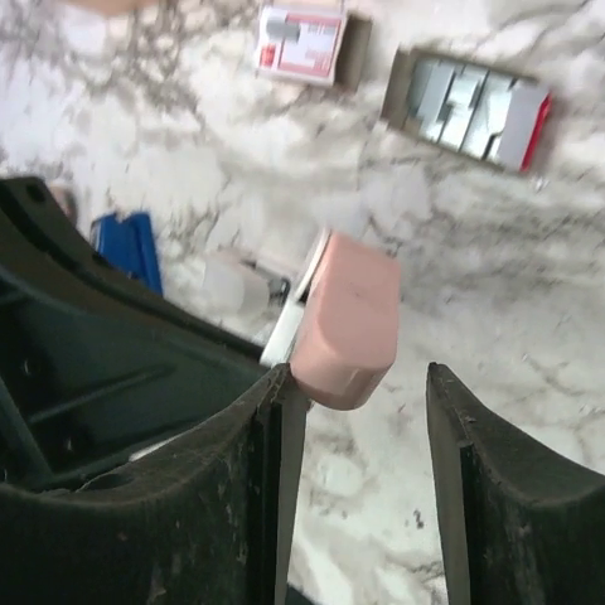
- the box located at (x=464, y=106) width (real): 39 millimeters
